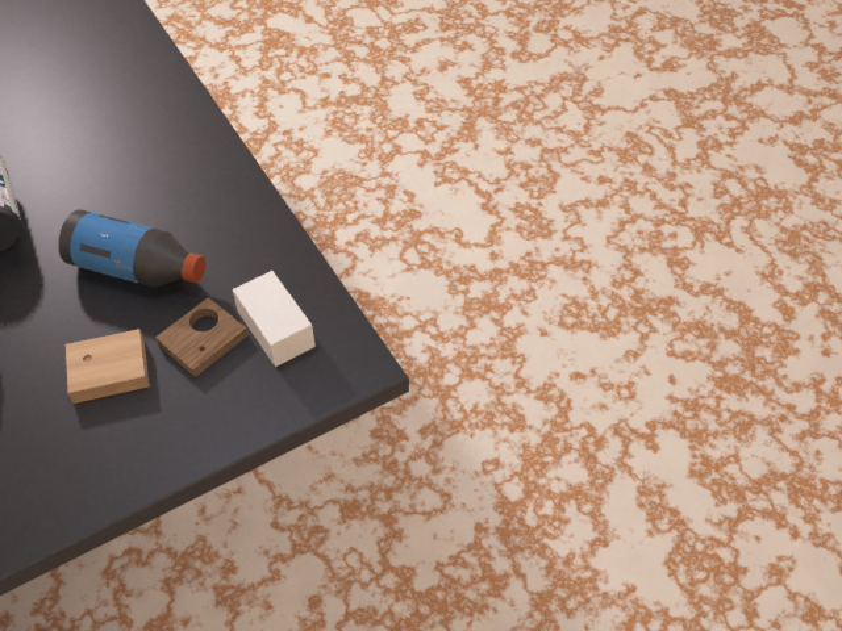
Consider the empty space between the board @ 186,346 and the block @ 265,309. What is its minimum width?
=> Around 0.5 cm.
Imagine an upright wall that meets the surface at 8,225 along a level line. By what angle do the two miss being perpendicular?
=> Around 90°.
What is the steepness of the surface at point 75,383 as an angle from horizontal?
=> Around 1°.
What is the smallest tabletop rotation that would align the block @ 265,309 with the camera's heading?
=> Around 33°.
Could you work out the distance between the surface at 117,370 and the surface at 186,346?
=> Around 7.2 cm.
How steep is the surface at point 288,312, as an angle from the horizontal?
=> Around 0°.
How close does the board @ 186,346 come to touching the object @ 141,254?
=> Around 2.1 cm.
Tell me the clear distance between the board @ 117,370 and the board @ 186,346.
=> Around 1.4 cm.
